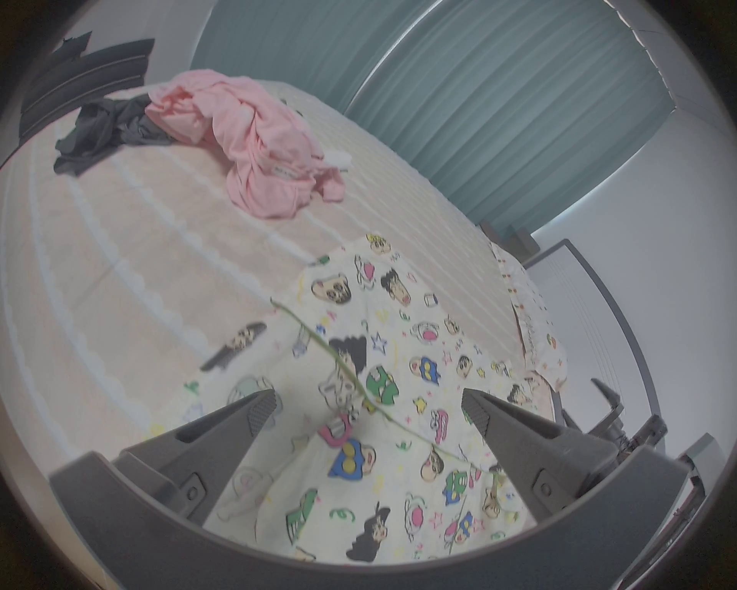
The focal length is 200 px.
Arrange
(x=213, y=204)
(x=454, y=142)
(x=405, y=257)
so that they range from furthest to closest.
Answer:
1. (x=454, y=142)
2. (x=405, y=257)
3. (x=213, y=204)

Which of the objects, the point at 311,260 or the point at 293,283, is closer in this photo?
the point at 293,283

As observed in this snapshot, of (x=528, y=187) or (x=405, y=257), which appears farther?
(x=528, y=187)

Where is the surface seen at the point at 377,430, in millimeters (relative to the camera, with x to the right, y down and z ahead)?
(10, 141, 182)

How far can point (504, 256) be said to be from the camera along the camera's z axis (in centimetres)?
90.3

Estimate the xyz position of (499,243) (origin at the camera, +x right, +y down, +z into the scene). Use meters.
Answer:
(1.027, -0.398, 1.344)

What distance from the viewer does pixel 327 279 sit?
0.24 meters

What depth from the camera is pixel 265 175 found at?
0.22m

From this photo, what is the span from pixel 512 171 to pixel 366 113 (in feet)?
3.47

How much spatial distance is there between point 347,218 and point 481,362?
1.239 ft

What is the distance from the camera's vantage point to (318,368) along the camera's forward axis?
0.591ft

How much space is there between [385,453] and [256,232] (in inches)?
11.59

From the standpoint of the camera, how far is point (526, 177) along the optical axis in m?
1.04

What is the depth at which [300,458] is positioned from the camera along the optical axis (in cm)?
13.2

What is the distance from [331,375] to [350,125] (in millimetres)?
1085

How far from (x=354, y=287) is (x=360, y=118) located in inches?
54.82

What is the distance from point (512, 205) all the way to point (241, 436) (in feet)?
5.88

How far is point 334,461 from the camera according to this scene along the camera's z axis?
0.477 ft

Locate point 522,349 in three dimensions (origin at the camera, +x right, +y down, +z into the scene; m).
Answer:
(0.541, 0.191, 0.572)

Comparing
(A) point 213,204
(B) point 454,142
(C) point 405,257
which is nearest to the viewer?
(A) point 213,204

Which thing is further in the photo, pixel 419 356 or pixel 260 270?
pixel 419 356

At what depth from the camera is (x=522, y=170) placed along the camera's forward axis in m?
1.01

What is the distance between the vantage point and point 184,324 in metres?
0.13
